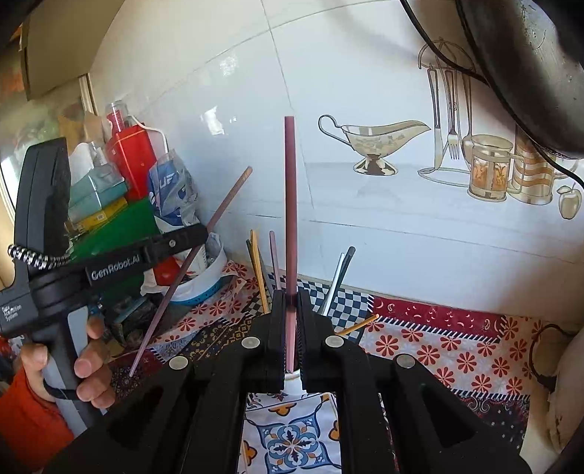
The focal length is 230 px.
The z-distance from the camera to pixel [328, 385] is 0.067 m.
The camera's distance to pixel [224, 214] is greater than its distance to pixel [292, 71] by 0.246 m.
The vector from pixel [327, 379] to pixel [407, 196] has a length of 0.250 m.
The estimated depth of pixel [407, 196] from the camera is 0.255 m.
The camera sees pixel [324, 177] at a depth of 0.305 m.
